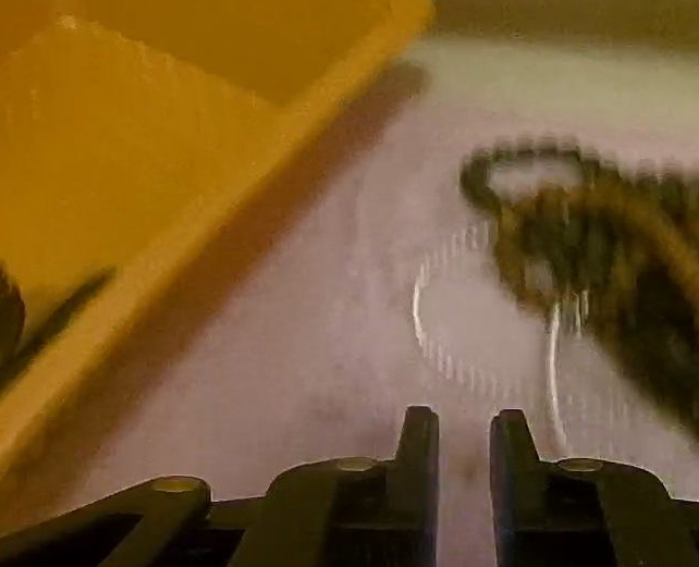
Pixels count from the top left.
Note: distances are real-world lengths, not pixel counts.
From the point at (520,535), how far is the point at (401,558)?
1.4 centimeters

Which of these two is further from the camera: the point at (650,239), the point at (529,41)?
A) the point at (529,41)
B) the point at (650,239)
A)

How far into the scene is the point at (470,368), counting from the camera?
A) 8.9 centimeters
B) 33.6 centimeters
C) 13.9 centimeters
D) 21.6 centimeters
D)

